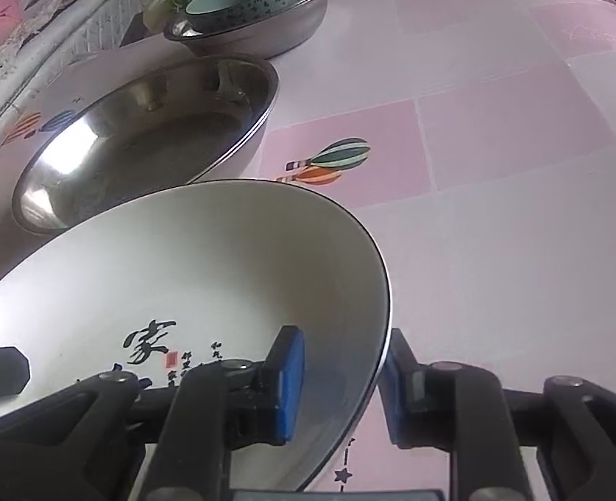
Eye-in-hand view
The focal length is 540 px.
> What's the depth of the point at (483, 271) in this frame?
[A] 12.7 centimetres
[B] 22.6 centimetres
[B] 22.6 centimetres
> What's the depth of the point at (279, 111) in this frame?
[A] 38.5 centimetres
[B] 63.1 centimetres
[A] 38.5 centimetres
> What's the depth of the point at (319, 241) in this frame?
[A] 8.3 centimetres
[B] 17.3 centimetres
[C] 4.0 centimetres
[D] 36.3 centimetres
[B] 17.3 centimetres
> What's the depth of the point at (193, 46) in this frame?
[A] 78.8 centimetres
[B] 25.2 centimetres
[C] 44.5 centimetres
[C] 44.5 centimetres
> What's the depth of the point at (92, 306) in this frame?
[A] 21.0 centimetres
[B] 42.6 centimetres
[A] 21.0 centimetres
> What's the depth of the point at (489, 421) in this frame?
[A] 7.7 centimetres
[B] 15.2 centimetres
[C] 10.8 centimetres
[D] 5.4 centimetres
[A] 7.7 centimetres
